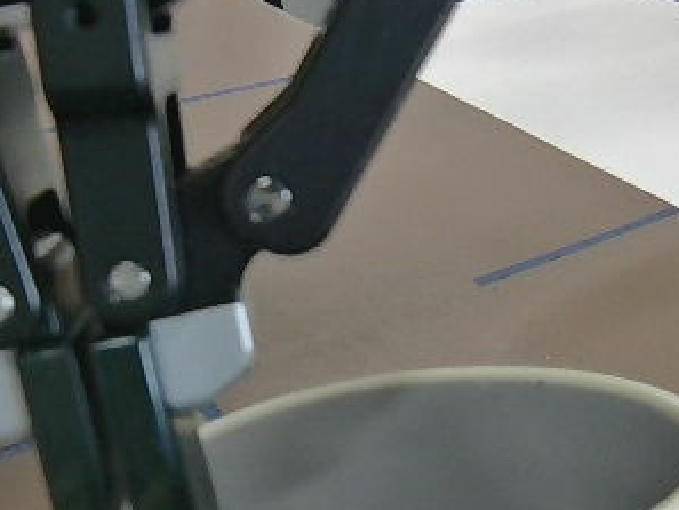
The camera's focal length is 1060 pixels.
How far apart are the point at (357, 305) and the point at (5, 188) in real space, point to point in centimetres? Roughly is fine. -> My estimate is 55 cm.
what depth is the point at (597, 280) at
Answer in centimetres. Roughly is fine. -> Somewhere near 69 cm.
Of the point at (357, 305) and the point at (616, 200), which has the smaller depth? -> The point at (357, 305) is the nearer one.
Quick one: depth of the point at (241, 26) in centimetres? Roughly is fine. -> Approximately 117 cm.
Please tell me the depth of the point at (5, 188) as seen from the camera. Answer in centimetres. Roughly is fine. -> Roughly 13 cm.
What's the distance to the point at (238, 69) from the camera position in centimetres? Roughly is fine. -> Estimated at 105 cm.
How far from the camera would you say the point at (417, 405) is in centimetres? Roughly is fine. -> Estimated at 17 cm.
